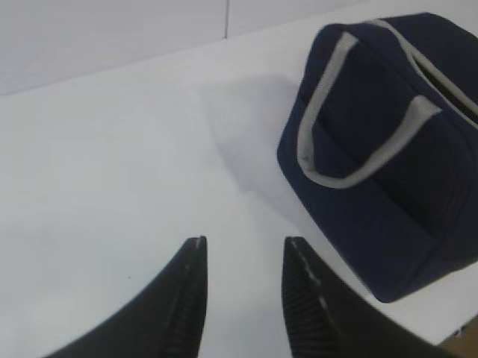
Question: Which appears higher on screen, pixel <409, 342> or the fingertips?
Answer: the fingertips

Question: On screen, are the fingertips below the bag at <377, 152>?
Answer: yes

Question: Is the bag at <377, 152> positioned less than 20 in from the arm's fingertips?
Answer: yes

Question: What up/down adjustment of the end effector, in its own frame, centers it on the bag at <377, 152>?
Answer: down by 1.0 in

